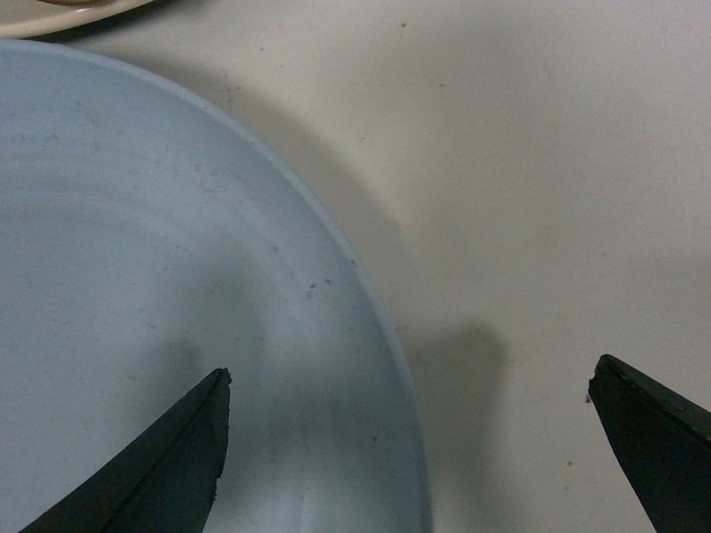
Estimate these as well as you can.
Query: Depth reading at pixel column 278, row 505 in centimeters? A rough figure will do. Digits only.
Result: 12
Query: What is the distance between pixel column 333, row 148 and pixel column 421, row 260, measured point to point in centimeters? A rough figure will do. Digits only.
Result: 4
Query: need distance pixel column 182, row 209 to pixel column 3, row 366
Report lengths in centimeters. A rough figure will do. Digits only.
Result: 7
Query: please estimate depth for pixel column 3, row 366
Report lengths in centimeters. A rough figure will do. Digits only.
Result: 13
